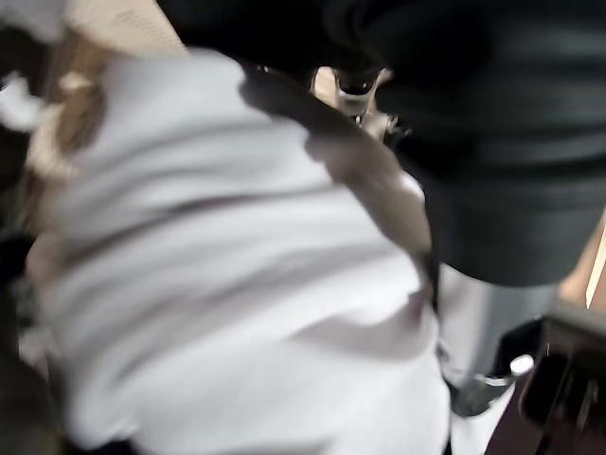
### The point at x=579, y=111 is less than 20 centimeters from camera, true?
yep

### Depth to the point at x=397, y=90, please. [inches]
roughly 4.4 inches

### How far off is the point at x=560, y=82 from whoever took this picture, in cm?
roughly 8.3 centimeters

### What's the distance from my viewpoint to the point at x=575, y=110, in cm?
roughly 8.7 centimeters

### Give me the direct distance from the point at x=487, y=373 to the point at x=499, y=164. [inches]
roughly 4.4 inches

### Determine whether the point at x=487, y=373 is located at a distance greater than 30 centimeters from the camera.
nope

